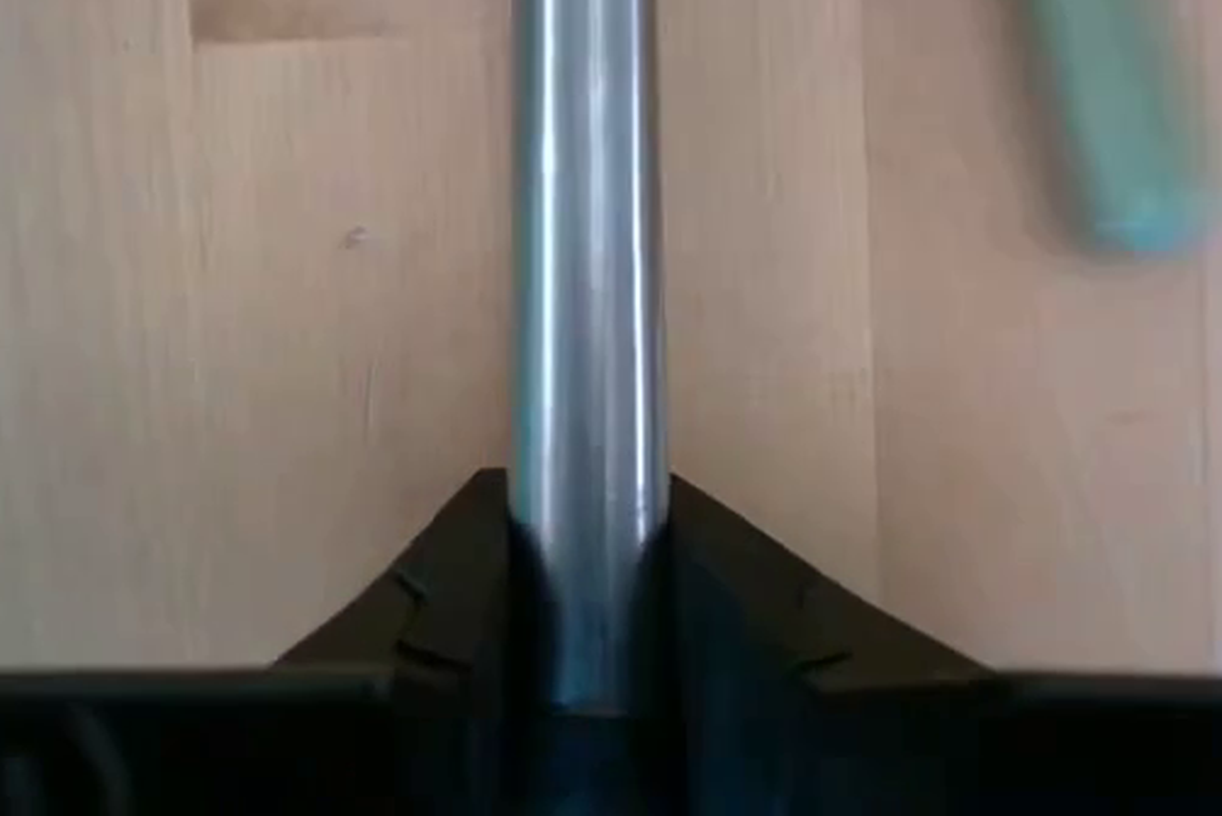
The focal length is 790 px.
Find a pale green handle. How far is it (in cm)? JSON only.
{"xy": [1108, 108], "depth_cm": 10.9}
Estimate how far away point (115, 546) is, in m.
0.114
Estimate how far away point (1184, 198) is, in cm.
10.9
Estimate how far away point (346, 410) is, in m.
0.113
